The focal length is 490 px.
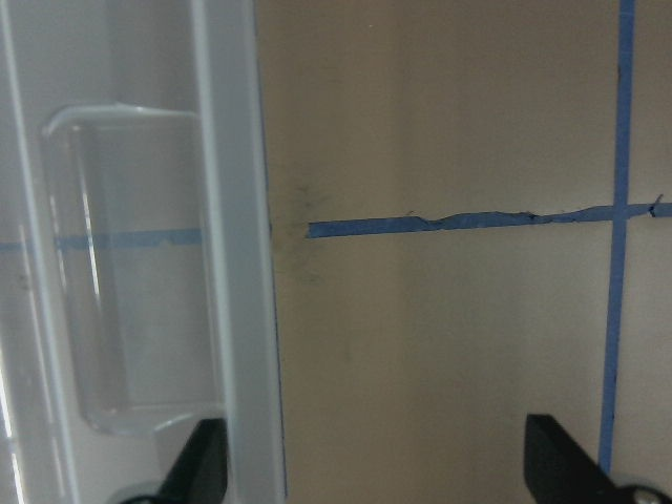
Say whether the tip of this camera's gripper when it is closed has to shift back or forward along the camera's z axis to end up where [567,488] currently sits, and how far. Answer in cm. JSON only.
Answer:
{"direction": "back", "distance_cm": 4.1}

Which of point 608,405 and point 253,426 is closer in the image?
point 253,426

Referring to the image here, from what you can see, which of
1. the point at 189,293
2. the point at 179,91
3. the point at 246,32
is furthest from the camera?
the point at 189,293

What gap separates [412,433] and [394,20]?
0.274 m

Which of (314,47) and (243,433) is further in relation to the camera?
(314,47)

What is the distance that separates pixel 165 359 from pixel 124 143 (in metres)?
0.140

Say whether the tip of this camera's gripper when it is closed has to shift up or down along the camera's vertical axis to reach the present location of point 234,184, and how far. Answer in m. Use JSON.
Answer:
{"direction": "up", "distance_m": 0.082}

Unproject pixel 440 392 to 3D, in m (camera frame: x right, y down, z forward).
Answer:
(0.068, 0.100, 0.339)

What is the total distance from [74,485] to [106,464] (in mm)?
27

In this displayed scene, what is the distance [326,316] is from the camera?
32.3cm

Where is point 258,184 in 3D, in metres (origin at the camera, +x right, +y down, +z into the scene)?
(-0.029, -0.022, 0.167)

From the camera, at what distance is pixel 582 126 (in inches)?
12.41

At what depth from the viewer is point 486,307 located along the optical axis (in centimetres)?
33.1

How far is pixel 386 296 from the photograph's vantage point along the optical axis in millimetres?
324

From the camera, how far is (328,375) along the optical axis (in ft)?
1.083

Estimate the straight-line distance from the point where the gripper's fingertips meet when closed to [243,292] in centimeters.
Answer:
6.5

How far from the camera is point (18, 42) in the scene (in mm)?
281

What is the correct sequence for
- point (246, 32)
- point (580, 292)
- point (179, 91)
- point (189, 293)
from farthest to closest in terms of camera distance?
point (580, 292), point (189, 293), point (179, 91), point (246, 32)

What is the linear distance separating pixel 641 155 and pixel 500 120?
0.100m

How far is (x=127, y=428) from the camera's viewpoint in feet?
1.067

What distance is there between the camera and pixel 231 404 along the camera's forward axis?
0.170 metres

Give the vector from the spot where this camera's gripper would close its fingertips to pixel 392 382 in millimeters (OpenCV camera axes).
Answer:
(24, 32, 175)

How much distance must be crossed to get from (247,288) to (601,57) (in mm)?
278

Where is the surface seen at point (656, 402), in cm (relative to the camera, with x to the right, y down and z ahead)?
(23.0, 11.3, 35.3)

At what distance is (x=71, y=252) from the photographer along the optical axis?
303 millimetres

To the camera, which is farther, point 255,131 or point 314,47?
point 314,47

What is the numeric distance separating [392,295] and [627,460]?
222 mm
